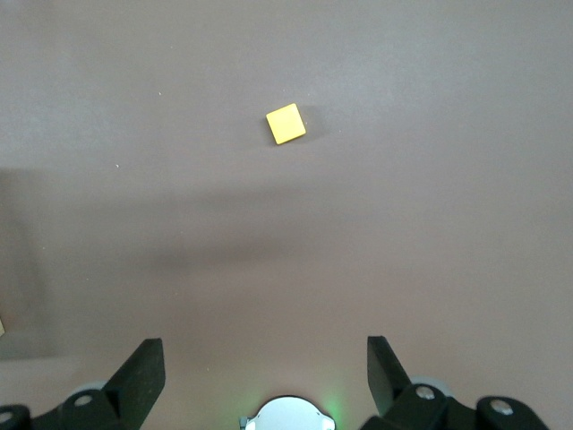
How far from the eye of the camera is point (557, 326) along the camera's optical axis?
26.03 inches

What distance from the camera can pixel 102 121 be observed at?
603 mm

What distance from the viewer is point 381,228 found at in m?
0.629

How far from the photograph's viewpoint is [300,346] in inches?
27.32

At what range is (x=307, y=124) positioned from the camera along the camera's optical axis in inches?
23.27

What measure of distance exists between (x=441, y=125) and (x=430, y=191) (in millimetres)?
112

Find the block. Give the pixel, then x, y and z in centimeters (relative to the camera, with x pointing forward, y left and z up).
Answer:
[285,124], at (55.5, 0.6, 14.8)

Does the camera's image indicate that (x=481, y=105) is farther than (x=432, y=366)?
No

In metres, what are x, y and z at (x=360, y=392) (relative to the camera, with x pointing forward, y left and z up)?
(0.714, -0.149, -0.366)

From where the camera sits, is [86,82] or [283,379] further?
[283,379]

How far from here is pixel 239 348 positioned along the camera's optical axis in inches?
27.57

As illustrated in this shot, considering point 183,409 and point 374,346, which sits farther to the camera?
point 183,409

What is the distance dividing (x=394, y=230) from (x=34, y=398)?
843 millimetres

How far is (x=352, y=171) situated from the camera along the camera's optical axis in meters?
0.607

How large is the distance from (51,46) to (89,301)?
0.470 metres

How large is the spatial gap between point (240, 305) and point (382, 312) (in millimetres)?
277

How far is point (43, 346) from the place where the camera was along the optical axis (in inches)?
28.28

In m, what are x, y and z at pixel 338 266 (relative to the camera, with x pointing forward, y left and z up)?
(0.650, -0.094, -0.094)
